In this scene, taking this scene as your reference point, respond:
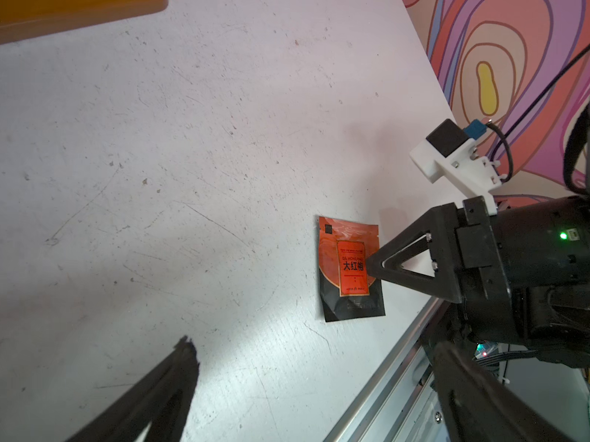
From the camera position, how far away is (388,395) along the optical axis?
22.9 centimetres

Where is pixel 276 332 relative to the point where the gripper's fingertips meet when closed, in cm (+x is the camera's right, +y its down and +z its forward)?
(-2.2, 3.2, 9.8)

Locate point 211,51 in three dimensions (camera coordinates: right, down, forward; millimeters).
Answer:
(-72, -140, 221)

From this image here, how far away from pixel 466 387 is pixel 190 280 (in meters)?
0.160

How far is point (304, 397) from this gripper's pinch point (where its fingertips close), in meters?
0.125

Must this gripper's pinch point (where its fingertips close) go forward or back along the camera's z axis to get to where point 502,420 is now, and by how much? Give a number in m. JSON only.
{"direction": "back", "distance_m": 0.037}

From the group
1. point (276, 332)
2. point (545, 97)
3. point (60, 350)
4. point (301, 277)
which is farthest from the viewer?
point (545, 97)

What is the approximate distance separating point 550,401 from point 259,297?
534 mm

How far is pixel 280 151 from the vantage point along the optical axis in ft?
0.763

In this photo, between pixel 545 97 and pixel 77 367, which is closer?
pixel 77 367

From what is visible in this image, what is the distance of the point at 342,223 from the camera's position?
24.6 centimetres

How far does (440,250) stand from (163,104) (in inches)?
9.16

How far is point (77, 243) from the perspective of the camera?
0.498 feet

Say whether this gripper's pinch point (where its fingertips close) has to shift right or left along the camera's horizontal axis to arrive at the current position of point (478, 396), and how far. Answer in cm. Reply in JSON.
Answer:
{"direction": "right", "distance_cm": 4.5}

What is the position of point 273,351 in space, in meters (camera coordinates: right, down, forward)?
(-0.015, 0.093, 0.190)

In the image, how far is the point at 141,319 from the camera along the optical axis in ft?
0.518

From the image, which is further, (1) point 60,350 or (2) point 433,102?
(2) point 433,102

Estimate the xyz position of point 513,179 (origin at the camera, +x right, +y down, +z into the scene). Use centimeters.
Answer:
(44.6, -7.8, 46.6)

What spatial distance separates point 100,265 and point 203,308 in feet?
0.208

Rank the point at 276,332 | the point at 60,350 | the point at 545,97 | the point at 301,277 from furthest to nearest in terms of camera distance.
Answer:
the point at 545,97
the point at 301,277
the point at 276,332
the point at 60,350

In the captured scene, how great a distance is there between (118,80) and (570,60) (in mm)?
602

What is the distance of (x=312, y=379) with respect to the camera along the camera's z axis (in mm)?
199

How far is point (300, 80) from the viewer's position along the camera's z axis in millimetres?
266

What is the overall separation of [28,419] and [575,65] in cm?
68.7

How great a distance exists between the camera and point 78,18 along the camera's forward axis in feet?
0.564

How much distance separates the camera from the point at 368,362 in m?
0.228

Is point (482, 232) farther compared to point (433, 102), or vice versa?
point (433, 102)
